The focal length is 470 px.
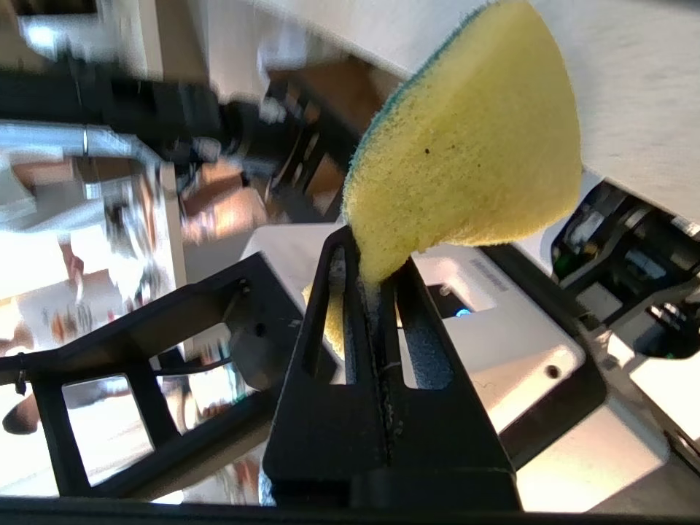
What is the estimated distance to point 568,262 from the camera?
1073 millimetres

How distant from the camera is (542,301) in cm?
44.5

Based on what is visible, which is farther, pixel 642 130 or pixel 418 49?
pixel 418 49

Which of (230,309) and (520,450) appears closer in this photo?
(230,309)

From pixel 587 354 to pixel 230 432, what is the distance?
320 millimetres

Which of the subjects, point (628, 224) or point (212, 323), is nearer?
point (212, 323)

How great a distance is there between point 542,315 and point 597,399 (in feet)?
0.264

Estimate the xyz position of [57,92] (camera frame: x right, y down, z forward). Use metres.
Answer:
(-0.254, -0.147, 0.390)

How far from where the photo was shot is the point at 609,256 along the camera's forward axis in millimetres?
962

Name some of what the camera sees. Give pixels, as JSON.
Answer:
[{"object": "sponge", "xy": [470, 154]}]

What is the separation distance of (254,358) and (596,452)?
28.1 cm

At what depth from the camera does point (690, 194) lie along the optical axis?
0.278 meters

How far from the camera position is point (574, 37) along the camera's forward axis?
303mm

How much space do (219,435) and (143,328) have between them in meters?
0.077

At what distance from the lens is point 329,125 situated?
1.864ft

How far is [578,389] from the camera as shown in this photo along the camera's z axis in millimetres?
394

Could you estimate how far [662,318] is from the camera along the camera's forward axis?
1.071 meters

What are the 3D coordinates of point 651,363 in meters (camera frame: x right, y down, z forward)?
(0.613, 0.206, 0.996)
